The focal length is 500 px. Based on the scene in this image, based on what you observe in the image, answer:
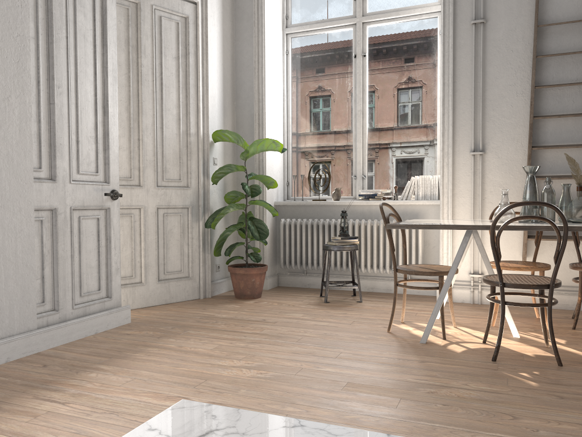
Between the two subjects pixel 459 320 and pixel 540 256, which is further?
pixel 540 256

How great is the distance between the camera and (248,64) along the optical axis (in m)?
5.38

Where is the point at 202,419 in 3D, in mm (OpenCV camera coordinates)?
(-212, 469, 1207)

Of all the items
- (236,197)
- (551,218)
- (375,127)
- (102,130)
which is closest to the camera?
(551,218)

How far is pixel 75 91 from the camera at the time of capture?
3468 millimetres

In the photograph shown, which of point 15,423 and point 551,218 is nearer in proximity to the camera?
point 15,423

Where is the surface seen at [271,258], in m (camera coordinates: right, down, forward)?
(-0.21, 0.38, 5.49)

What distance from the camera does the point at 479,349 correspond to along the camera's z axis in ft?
10.3

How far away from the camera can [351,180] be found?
5.51 metres

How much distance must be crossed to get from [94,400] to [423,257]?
3.44 metres

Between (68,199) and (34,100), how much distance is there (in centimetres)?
66

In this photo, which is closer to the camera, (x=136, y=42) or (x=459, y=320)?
(x=459, y=320)

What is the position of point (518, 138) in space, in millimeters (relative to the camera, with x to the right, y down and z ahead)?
(1984, -736, 4405)

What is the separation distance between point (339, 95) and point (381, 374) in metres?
3.60

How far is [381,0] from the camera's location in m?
5.33

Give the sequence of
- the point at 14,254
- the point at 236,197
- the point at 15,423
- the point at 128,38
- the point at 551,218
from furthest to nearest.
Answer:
the point at 236,197
the point at 128,38
the point at 551,218
the point at 14,254
the point at 15,423

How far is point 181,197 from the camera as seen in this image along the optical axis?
4705mm

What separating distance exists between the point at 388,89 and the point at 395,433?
160 inches

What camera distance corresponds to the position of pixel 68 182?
339 centimetres

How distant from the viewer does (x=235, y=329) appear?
3665mm

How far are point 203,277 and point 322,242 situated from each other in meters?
1.28

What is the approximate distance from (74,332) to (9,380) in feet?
2.53

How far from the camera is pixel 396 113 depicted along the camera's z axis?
530 cm
